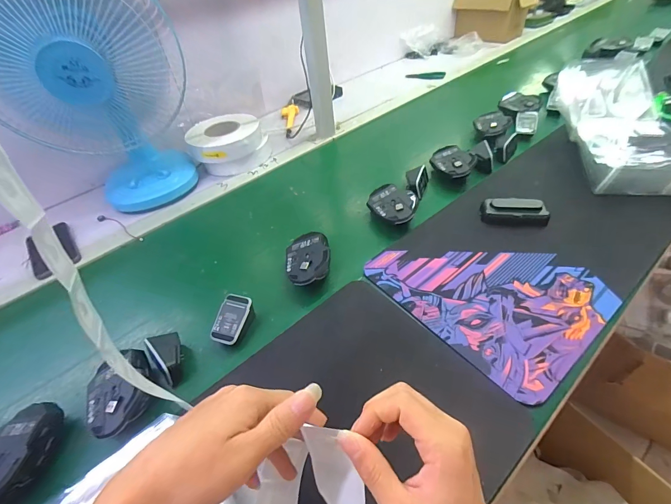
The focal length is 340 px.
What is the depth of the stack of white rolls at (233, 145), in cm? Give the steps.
Edges: (186, 146), (271, 146)
Actual span: about 20.6 cm
Apparent span = 271 - 186 = 85 px
Distance = focal length * actual span / apparent span = 340 * 20.6 / 85 = 82.4 cm
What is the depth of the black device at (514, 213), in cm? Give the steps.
Edges: (480, 211), (549, 212)
Actual span: about 12.3 cm
Apparent span = sqrt((549 - 480)^2 + (212 - 211)^2) = 69 px
Distance = focal length * actual span / apparent span = 340 * 12.3 / 69 = 60.6 cm
